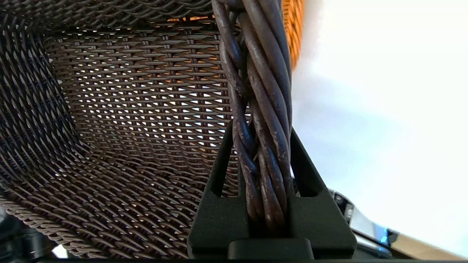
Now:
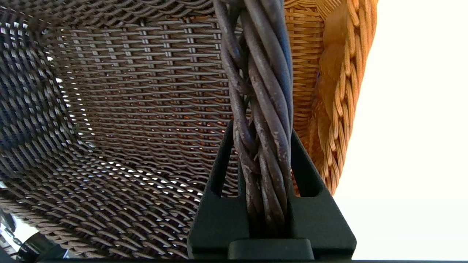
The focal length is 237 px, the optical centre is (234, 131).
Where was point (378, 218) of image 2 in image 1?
[365, 158]
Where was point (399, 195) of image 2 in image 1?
[382, 130]
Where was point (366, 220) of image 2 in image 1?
[354, 161]
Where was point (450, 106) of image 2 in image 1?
[414, 32]
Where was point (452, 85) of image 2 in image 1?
[412, 13]
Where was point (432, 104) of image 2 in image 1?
[399, 34]
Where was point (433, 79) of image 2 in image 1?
[396, 11]
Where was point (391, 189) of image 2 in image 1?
[374, 124]
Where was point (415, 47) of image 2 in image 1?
out of view
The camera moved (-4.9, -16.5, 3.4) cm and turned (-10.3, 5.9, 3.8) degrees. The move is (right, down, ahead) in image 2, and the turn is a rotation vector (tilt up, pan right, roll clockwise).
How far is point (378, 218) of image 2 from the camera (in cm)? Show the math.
Match in image 1: (365, 158)
Lens distortion: small
With the camera's turn undone = (365, 158) rotated by (10.3, -5.9, -3.8) degrees = (335, 107)
Shift in y = 107 − 218 = -111 px
Pixels from centre = 107 − 131 = -24 px
Depth = (focal length × move down − pixels from centre × move ahead) ÷ shift = (237 × (-16.5) − (-24) × 3.4) ÷ (-111) = (-3910.5 − (-81.6)) ÷ (-111) = -3828.9 ÷ (-111) = 34.5 cm
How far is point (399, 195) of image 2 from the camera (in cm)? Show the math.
Match in image 1: (382, 130)
Lens distortion: small
With the camera's turn undone = (382, 130) rotated by (10.3, -5.9, -3.8) degrees = (351, 79)
Shift in y = 79 − 195 = -116 px
Pixels from centre = 79 − 131 = -52 px
Depth = (focal length × move down − pixels from centre × move ahead) ÷ shift = (237 × (-16.5) − (-52) × 3.4) ÷ (-116) = (-3910.5 − (-176.8)) ÷ (-116) = -3733.7 ÷ (-116) = 32.2 cm
